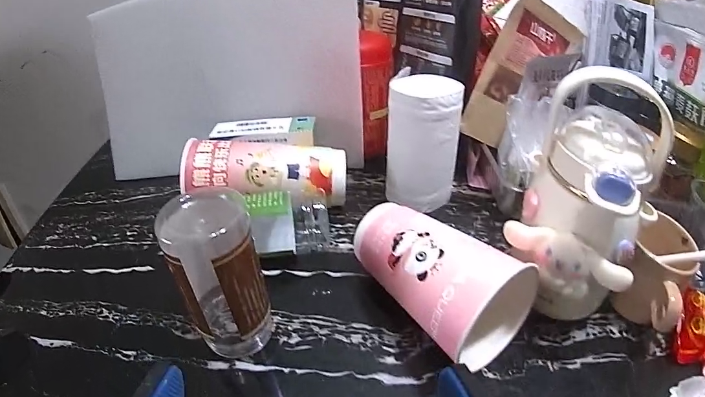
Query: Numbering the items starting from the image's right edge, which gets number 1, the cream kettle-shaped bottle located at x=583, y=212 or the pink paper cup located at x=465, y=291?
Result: the cream kettle-shaped bottle
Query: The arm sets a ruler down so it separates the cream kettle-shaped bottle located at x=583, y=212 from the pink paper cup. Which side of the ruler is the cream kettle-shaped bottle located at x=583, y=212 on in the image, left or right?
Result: right
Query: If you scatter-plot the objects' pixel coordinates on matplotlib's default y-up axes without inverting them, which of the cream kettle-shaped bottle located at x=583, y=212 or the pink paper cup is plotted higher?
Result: the pink paper cup
